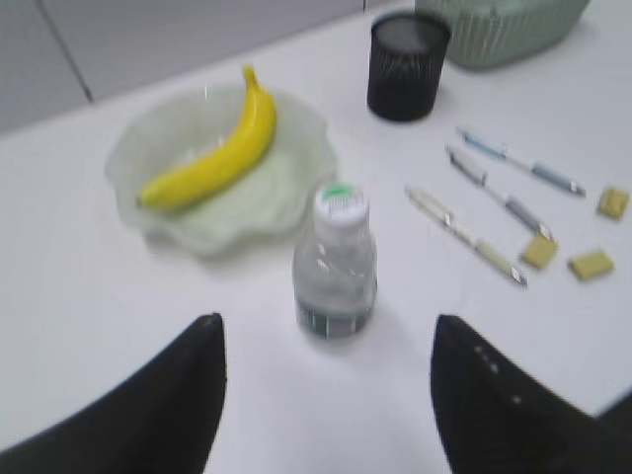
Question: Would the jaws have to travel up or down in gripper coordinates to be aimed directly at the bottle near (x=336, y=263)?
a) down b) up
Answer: a)

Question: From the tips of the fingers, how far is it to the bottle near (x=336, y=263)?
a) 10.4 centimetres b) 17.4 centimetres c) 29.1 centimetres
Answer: b)

